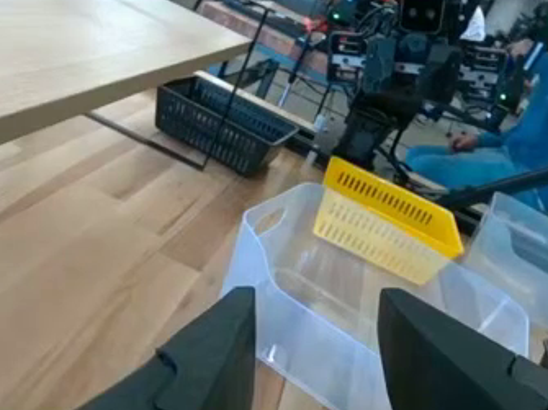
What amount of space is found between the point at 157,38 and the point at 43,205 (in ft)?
0.507

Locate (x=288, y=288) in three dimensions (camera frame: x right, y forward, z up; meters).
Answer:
(0.013, 0.445, -0.070)

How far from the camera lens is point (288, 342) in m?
0.340

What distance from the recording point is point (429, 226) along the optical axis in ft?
2.009

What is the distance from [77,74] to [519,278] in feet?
1.676

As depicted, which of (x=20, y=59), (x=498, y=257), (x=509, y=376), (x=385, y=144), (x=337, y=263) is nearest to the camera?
(x=509, y=376)

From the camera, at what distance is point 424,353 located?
0.266 feet

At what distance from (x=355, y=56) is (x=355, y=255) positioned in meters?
0.231

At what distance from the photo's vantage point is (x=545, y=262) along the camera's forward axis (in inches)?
27.58

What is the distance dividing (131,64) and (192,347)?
254 millimetres

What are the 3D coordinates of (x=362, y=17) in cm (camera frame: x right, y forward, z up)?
(10.0, 60.2, 21.2)

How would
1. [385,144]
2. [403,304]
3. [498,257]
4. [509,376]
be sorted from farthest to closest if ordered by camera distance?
1. [385,144]
2. [498,257]
3. [403,304]
4. [509,376]

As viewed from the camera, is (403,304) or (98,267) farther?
(98,267)

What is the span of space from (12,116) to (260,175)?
44.8 centimetres

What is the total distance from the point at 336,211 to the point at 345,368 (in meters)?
0.224

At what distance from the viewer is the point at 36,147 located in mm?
480

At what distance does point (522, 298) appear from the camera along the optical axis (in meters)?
0.584

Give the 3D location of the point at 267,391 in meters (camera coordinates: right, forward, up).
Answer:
(-0.004, 0.332, -0.118)

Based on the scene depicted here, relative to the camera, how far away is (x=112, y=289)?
357 millimetres

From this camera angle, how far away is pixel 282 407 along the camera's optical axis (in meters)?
0.325

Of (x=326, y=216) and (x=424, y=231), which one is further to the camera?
(x=424, y=231)

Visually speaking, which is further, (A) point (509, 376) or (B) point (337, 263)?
(B) point (337, 263)

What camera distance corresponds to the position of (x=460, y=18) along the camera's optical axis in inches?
21.83
